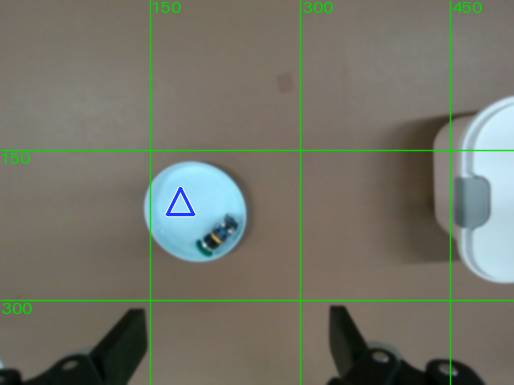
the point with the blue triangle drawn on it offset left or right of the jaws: Left 133 mm
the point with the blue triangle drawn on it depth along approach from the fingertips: 407 mm
